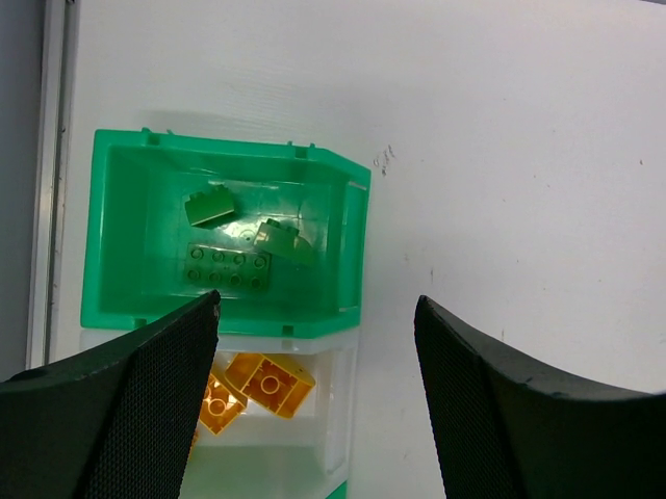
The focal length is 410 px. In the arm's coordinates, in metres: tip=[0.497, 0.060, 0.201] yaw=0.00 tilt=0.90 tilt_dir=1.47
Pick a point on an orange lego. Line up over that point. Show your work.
Orange lego: at (274, 379)
Spot straight below the gripper: (297, 276)
Gap right in the image: about -0.017 m
Gap up in the image: about -0.074 m
Image right, in the arm's axes = (cos(yaw), sin(yaw)) = (cos(0.00), sin(0.00)) = (1.000, 0.000)
Image up, in the arm's axes = (-sin(yaw), cos(yaw)) = (0.000, 1.000)
Move = gap right * image right + gap up * image up = -0.017 * (1.000, 0.000) + (-0.074) * (0.000, 1.000) = (-0.017, -0.074) m
Target = tip + move = (0.497, 0.060) + (-0.017, -0.074) = (0.480, -0.014) m
Distance to move = sqrt((-0.017)^2 + (-0.074)^2) = 0.076 m
Already lined up (within 0.02 m)? 0.076 >= 0.02, so no
